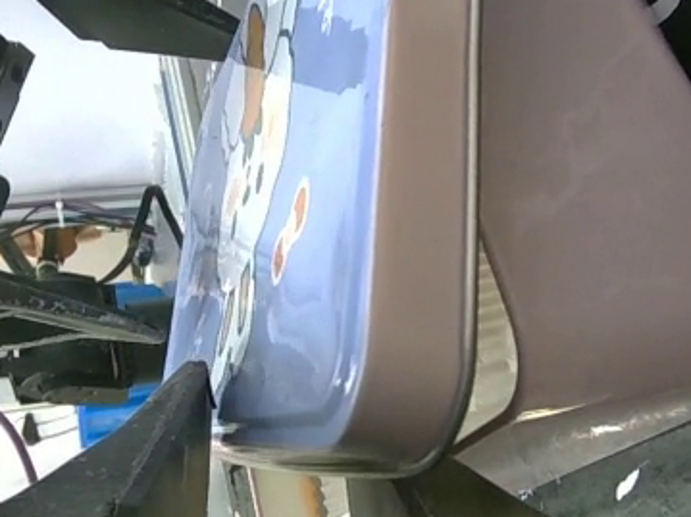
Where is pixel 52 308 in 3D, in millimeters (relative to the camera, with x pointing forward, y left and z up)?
(195, 78, -13)

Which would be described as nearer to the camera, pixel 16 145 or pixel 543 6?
pixel 543 6

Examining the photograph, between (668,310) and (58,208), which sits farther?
(58,208)

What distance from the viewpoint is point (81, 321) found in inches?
7.88

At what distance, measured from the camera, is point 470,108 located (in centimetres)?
9.0

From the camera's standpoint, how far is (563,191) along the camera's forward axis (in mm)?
106

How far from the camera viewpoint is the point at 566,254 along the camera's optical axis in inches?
3.99

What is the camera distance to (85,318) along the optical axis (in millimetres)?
199

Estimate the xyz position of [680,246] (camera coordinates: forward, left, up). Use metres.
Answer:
(0.106, -0.045, 0.001)

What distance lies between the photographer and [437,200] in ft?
0.279

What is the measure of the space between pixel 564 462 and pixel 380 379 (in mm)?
107

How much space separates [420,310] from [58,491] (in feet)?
0.151

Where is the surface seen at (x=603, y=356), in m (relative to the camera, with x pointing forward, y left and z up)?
(0.097, -0.032, -0.012)

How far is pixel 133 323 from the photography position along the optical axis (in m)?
0.206

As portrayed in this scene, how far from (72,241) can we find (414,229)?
0.828m

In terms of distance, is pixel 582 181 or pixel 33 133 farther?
pixel 33 133

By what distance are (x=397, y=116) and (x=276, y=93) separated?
2.41 inches

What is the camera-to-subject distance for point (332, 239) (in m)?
0.095

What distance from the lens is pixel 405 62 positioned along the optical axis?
0.296ft

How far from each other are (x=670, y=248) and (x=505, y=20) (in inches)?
1.71

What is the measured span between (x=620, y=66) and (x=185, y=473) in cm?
9.0

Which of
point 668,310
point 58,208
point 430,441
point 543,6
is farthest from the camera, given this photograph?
point 58,208

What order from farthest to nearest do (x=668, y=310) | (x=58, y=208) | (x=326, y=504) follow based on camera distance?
(x=58, y=208) > (x=326, y=504) > (x=668, y=310)
